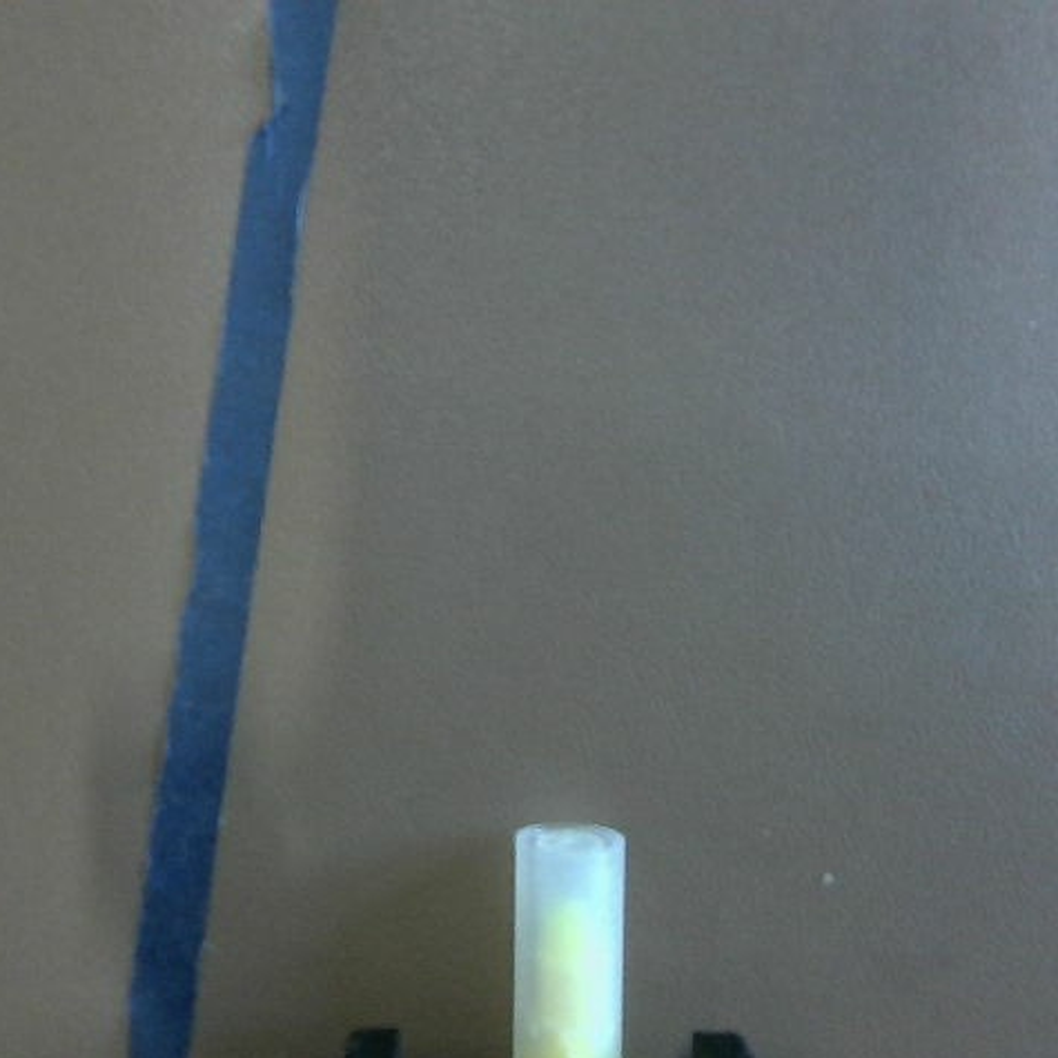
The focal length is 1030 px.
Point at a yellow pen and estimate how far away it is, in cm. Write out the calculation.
Location: (571, 936)
Edges: (513, 947), (624, 947)
Apparent size = 624 − 513 = 111 px
Actual size ≈ 1.6 cm
Distance = focal length × actual size ÷ apparent size = 1030 × 1.6 ÷ 111 = 14.8 cm
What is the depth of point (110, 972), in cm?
15.4
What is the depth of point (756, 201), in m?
0.157
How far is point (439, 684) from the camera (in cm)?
15.6
